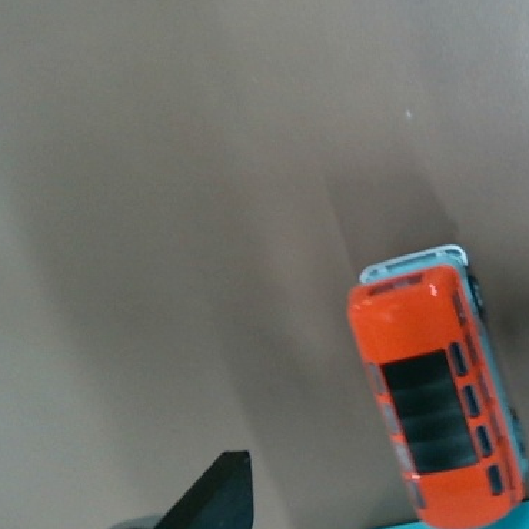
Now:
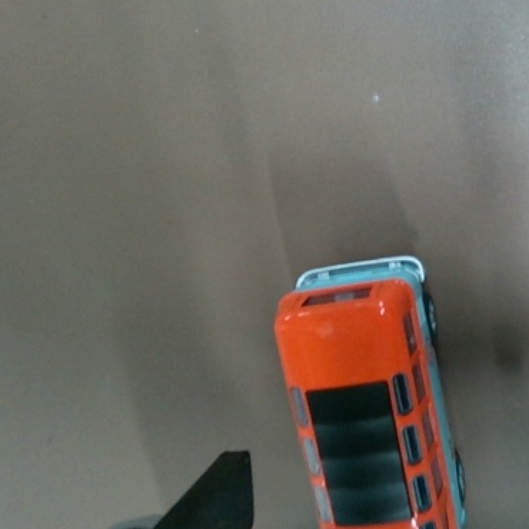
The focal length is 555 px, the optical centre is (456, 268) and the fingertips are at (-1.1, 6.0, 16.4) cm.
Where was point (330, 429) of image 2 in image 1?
[403, 393]
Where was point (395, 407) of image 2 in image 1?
[453, 370]
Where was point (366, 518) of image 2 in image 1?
[440, 465]
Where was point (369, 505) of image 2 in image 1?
[441, 454]
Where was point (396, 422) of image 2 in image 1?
[456, 383]
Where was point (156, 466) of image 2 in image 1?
[262, 443]
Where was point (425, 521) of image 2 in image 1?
[489, 464]
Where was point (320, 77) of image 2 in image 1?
[360, 102]
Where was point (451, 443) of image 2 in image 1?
[505, 401]
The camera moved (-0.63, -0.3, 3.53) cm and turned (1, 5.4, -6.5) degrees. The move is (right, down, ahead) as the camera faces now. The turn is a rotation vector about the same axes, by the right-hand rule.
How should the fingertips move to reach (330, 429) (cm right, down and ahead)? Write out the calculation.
Same point in image 1: (403, 393)
Lens distortion: small
Without the rotation = (403, 393) rotated by (-1, -5.4, 6.5) degrees = (335, 395)
Parallax in y = 395 - 429 = -34 px
Pixels from centre = 395 - 268 = 127 px
Depth = (focal length × move down - pixels from centre × move ahead) / parallax = (555 × (-0.3) - 127 × 3.53) / (-34) = (-166.5 - 448.31) / (-34) = -614.81 / (-34) = 18.1 cm
Right of the camera = (x - centre x) × depth / focal length = (330 - 456) × 18.1 / 555 = -4.1 cm
Down from the camera = (y - centre y) × depth / focal length = (429 - 268) × 18.1 / 555 = 5.3 cm
From the fingertips = (right, down, depth) - fingertips = (-4.1, 5.3, 18.1) - (-1.1, 6.0, 16.4) = (-3.0, -0.7, 1.7) cm
If I closed now, would that point be between the fingertips? no
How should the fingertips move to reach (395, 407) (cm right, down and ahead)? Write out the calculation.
Same point in image 1: (453, 370)
Lens distortion: small
Without the rotation = (453, 370) rotated by (-1, -5.4, 6.5) degrees = (388, 377)
Parallax in y = 377 - 407 = -30 px
Pixels from centre = 377 - 268 = 109 px
Depth = (focal length × move down - pixels from centre × move ahead) / parallax = (555 × (-0.3) - 109 × 3.53) / (-30) = (-166.5 - 384.77) / (-30) = -551.27 / (-30) = 18.4 cm
Right of the camera = (x - centre x) × depth / focal length = (395 - 456) × 18.4 / 555 = -2.0 cm
Down from the camera = (y - centre y) × depth / focal length = (407 - 268) × 18.4 / 555 = 4.6 cm
From the fingertips = (right, down, depth) - fingertips = (-2.0, 4.6, 18.4) - (-1.1, 6.0, 16.4) = (-0.9, -1.4, 2.0) cm
If I closed now, would that point be between the fingertips? no
